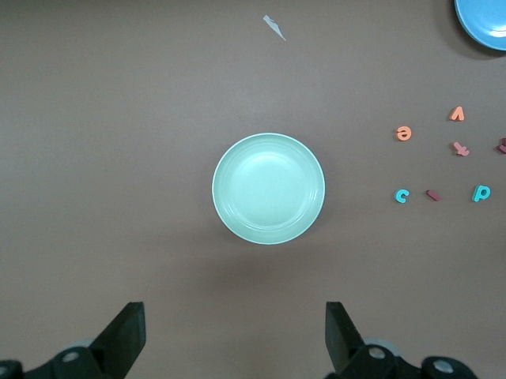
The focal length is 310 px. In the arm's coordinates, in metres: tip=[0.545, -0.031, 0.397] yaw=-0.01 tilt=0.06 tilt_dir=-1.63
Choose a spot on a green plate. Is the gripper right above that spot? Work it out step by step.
Green plate: at (267, 181)
Spot straight below the gripper: (250, 194)
Gap right in the image ≈ 0.032 m
Gap up in the image ≈ 0.023 m
Image right, in the arm's axes = (cos(yaw), sin(yaw)) = (cos(-0.01), sin(-0.01)) = (1.000, -0.010)
Image up, in the arm's axes = (-sin(yaw), cos(yaw)) = (0.010, 1.000)
Move = gap right × image right + gap up × image up = 0.032 × (1.000, -0.010) + 0.023 × (0.010, 1.000) = (0.032, 0.023) m
Target = tip + move = (0.545, -0.031) + (0.032, 0.023) = (0.577, -0.008) m
Length of the move = √(0.032² + 0.023²) = 0.039 m
Lined up (within 0.02 m)? 0.039 ≥ 0.02, so no
